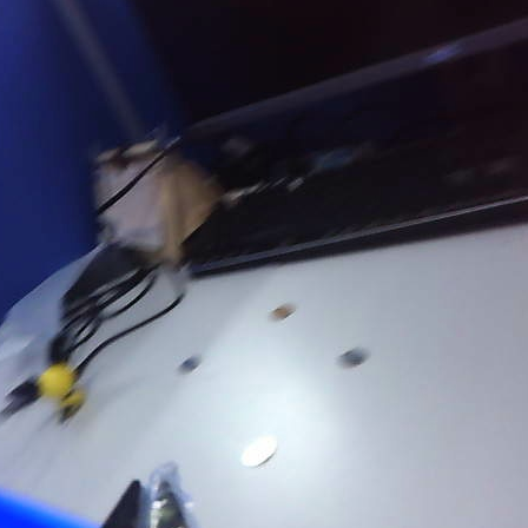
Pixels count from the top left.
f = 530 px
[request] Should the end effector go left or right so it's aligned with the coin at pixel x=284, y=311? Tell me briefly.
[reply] Right, as far as I can tell.
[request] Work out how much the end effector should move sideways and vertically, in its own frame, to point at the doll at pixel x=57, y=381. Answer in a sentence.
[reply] Move the gripper 12.4 cm to the left and 24.8 cm down.
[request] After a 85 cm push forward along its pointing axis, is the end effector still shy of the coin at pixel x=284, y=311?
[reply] No
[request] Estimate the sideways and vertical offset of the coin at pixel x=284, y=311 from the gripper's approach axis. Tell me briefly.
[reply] Move 8.1 cm to the right and 20.2 cm down.
